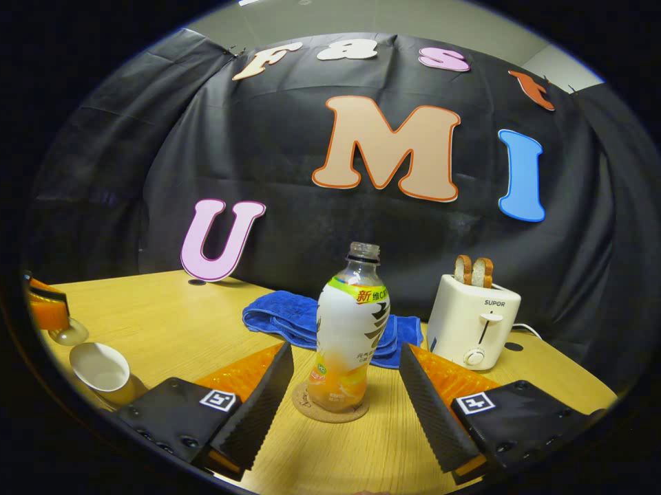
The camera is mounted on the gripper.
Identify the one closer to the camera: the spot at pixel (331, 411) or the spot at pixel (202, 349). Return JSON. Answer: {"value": "spot at pixel (331, 411)"}
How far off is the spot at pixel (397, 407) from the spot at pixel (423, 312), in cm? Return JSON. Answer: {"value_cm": 32.2}
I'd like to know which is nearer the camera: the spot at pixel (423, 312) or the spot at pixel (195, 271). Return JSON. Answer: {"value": "spot at pixel (423, 312)"}
